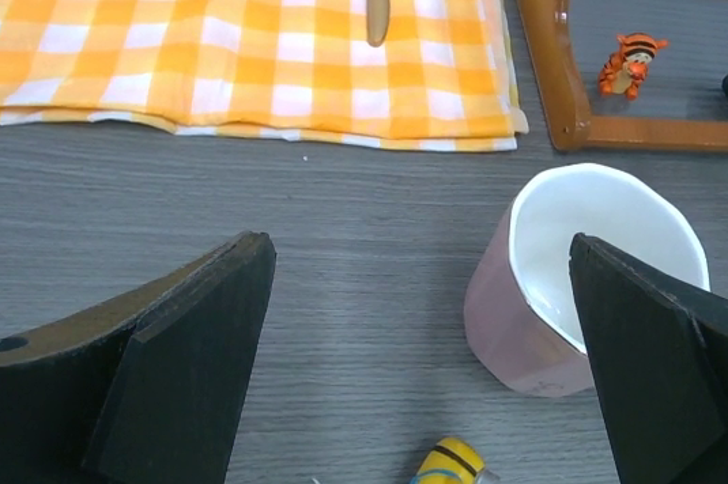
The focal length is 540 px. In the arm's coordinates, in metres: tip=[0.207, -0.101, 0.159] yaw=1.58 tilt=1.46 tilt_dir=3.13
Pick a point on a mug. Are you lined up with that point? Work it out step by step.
Mug: pixel (523, 332)
Going straight down, the gripper lands at: (372, 377)
Gap right in the picture: about 0.048 m
Gap up in the picture: about -0.002 m
Picture right, in the arm's axes = (cos(yaw), sin(yaw)) = (cos(1.58), sin(1.58)) = (-0.009, 1.000)
Picture up, in the arm's axes = (-sin(yaw), cos(yaw)) = (-1.000, -0.009)
Move = gap right * picture right + gap up * picture up = 0.048 * (-0.009, 1.000) + (-0.002) * (-1.000, -0.009) = (0.002, 0.048) m
New position = tip + move = (0.207, -0.101) + (0.002, 0.048) = (0.209, -0.053) m
Distance to move = sqrt(0.002^2 + 0.048^2) = 0.048 m
Lined up (within 0.02 m)? 0.048 >= 0.02, so no
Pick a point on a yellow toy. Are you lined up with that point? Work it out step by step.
Yellow toy: pixel (453, 480)
Going straight down, the gripper lands at: (372, 377)
Gap right in the picture: about 0.035 m
Gap up in the picture: about -0.047 m
Picture right, in the arm's axes = (cos(yaw), sin(yaw)) = (cos(1.58), sin(1.58)) = (-0.009, 1.000)
Picture up, in the arm's axes = (-sin(yaw), cos(yaw)) = (-1.000, -0.009)
Move = gap right * picture right + gap up * picture up = 0.035 * (-0.009, 1.000) + (-0.047) * (-1.000, -0.009) = (0.047, 0.035) m
New position = tip + move = (0.207, -0.101) + (0.047, 0.035) = (0.254, -0.066) m
Distance to move = sqrt(0.047^2 + 0.035^2) = 0.059 m
Lined up (within 0.02 m)? 0.059 >= 0.02, so no
